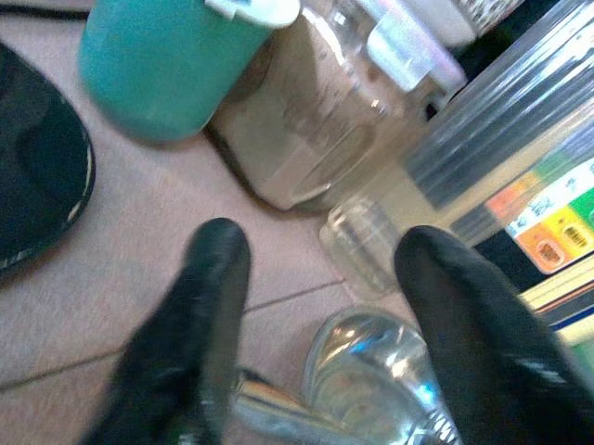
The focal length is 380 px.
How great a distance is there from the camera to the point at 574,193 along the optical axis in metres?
0.25

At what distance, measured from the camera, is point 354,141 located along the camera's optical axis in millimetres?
220

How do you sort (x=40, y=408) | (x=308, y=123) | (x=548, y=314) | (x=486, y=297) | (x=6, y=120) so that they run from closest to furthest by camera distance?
(x=486, y=297), (x=40, y=408), (x=6, y=120), (x=308, y=123), (x=548, y=314)

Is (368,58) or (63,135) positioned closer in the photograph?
(63,135)

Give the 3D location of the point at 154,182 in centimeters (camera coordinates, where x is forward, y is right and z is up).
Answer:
(19.5, -7.5, 2.2)

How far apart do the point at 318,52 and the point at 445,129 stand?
8.9 cm

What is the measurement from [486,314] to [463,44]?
18.9cm

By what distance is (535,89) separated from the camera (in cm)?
20.2

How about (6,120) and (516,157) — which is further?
(516,157)

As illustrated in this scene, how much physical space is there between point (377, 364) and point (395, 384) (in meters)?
0.02

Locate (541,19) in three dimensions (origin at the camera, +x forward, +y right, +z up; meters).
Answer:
(0.201, 0.131, 0.110)

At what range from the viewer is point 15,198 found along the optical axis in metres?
0.13

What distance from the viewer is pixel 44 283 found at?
0.13m

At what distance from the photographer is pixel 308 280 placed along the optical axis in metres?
0.24

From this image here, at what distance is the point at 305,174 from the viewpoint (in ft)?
0.77

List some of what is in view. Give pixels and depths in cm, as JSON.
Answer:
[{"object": "dish", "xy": [371, 371], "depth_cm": 20.9}]

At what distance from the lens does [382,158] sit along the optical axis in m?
0.24

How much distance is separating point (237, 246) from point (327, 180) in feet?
0.51
